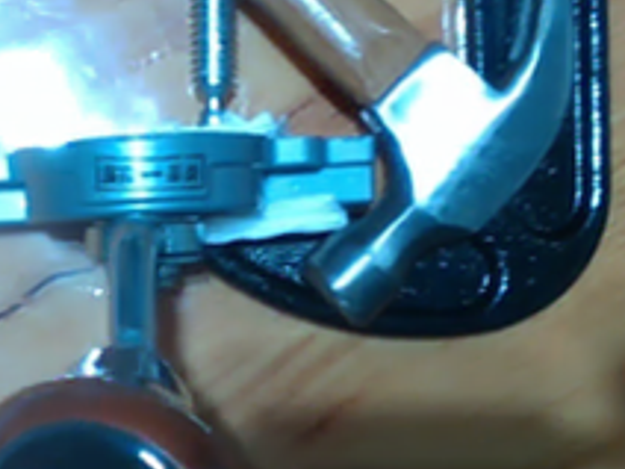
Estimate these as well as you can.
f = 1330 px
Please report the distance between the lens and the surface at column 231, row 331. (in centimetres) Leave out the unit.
45.6
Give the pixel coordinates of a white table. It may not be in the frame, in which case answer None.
None
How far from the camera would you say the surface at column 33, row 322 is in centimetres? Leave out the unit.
44.7
